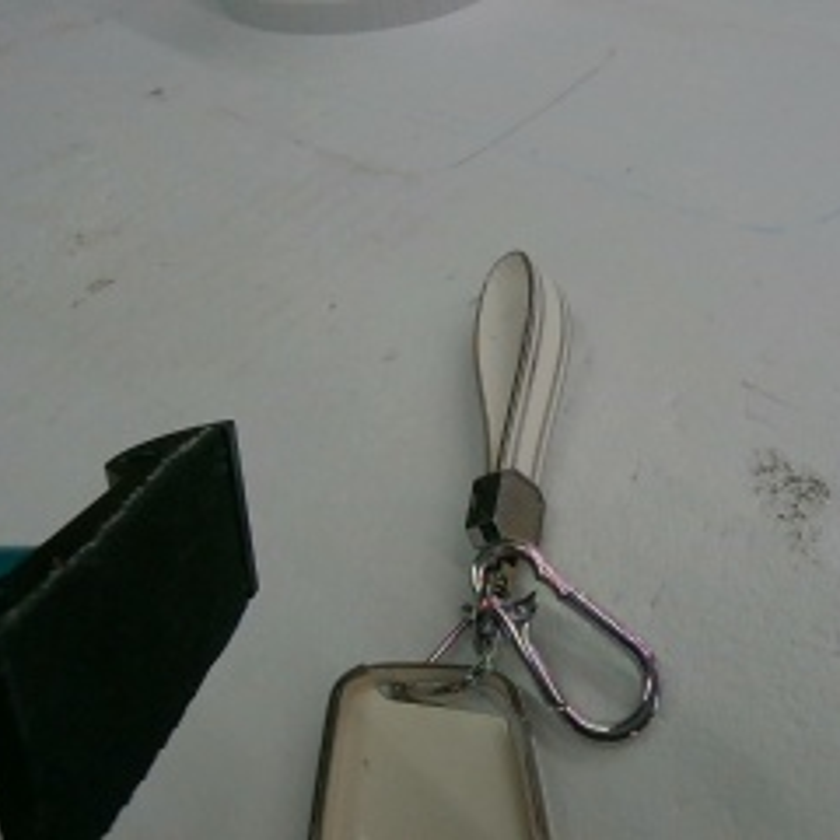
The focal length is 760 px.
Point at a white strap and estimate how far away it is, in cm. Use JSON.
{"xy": [519, 306], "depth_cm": 20.3}
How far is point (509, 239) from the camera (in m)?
0.25
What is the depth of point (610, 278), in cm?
23.6
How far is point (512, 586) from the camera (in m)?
0.16
